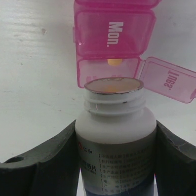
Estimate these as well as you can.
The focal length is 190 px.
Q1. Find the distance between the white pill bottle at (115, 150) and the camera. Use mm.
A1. 97 millimeters

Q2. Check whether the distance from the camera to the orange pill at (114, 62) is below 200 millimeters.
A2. yes

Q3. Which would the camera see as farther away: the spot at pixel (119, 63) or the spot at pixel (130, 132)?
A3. the spot at pixel (119, 63)

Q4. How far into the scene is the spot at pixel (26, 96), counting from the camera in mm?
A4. 159 millimeters

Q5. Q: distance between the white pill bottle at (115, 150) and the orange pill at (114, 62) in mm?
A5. 60 millimeters

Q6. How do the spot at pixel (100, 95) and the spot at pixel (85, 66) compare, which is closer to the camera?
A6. the spot at pixel (100, 95)

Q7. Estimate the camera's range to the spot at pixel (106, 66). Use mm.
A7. 130 millimeters

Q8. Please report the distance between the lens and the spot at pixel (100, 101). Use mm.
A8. 97 millimeters

